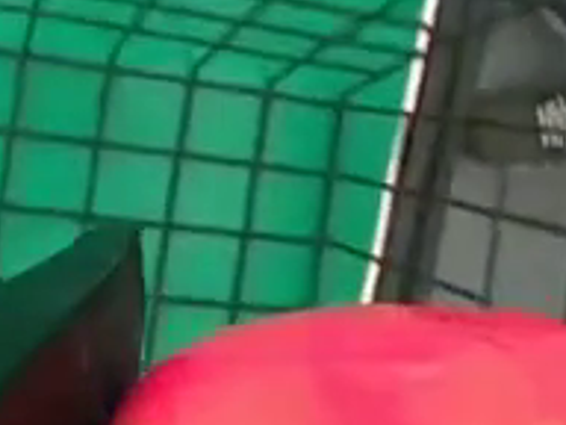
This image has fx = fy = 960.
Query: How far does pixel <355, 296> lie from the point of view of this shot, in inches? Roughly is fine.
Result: 15 in
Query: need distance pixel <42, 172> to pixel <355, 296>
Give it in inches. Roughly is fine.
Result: 5 in
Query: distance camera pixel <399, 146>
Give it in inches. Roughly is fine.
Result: 14 in
